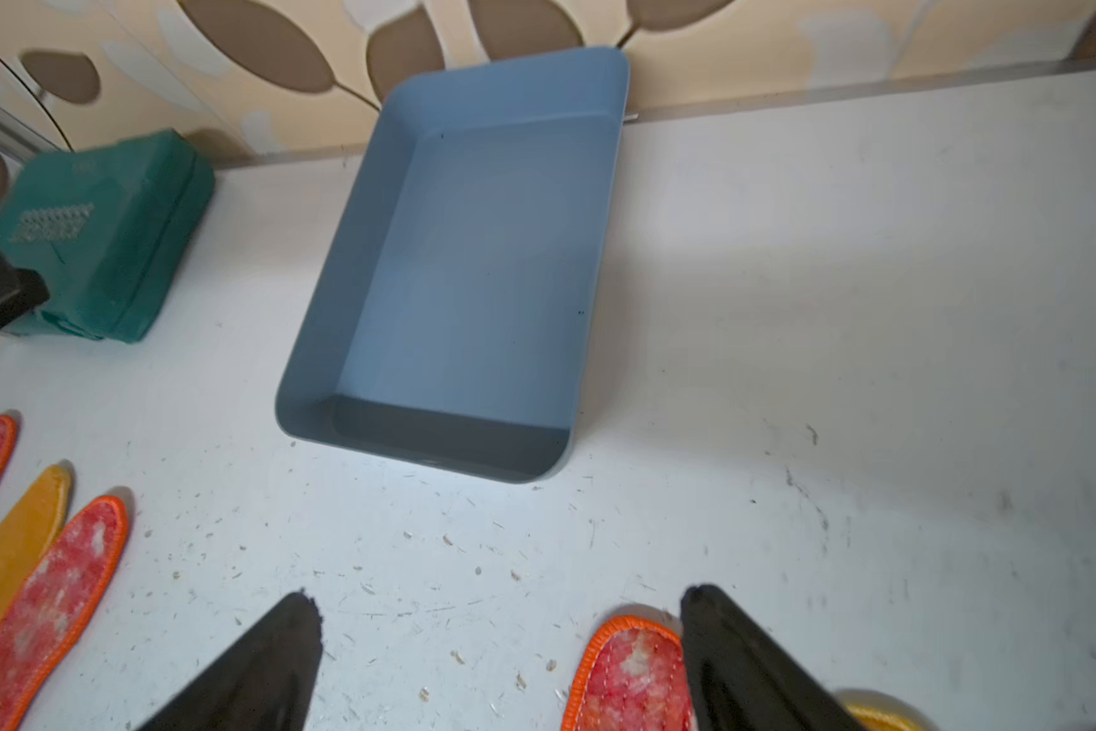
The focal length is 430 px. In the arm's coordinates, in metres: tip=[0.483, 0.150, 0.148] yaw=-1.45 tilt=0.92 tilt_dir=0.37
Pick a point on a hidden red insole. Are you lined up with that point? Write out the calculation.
Hidden red insole: pixel (631, 705)
Where the gripper would land, going straight down: (576, 597)
Offset right in the image ≈ 0.021 m
Offset up in the image ≈ -0.039 m
Image right, in the arm's axes = (cos(yaw), sin(yaw)) = (cos(-1.45), sin(-1.45)) = (0.121, -0.993)
Image up, in the arm's axes = (-sin(yaw), cos(yaw)) = (0.993, 0.121)
Move = offset right × image right + offset up × image up = 0.021 × (0.121, -0.993) + (-0.039) × (0.993, 0.121) = (-0.036, -0.026) m
Target = tip + move = (0.483, 0.150) + (-0.036, -0.026) = (0.447, 0.124) m
Distance to move = √((-0.036)² + (-0.026)²) = 0.044 m
Lined up (within 0.02 m)? 0.044 ≥ 0.02, so no
